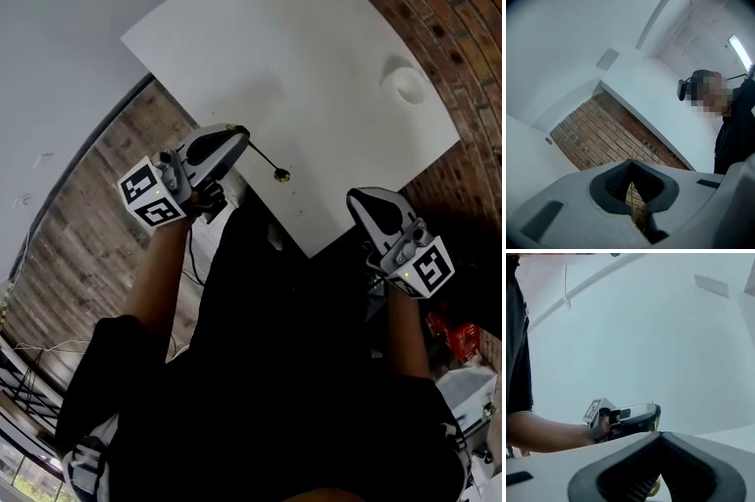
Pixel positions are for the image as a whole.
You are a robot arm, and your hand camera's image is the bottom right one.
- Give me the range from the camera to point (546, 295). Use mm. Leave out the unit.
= 1725
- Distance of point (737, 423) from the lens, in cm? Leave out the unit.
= 67.7
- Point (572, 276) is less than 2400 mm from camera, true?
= Yes
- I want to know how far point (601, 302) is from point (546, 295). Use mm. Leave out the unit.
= 1095
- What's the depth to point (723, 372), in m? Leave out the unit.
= 0.720
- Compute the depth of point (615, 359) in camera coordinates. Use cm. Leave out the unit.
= 113.5
